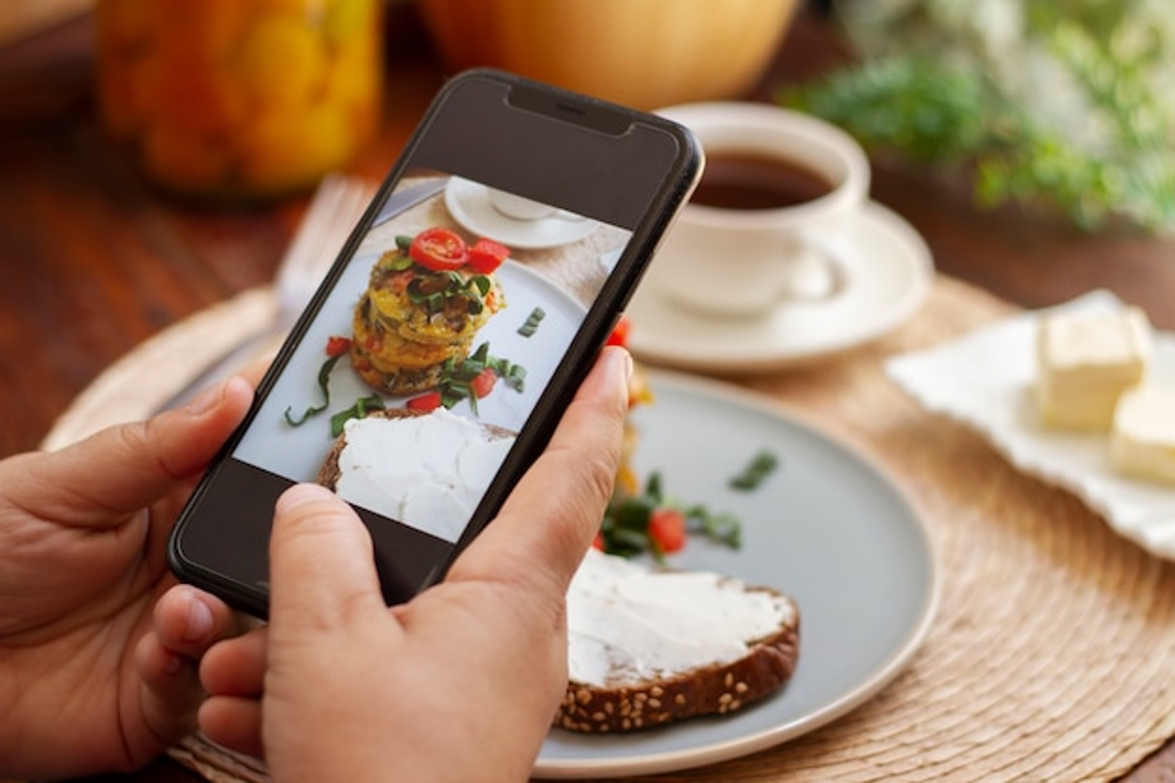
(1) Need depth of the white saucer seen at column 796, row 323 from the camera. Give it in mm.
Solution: 866
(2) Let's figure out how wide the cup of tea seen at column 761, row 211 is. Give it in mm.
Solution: 88
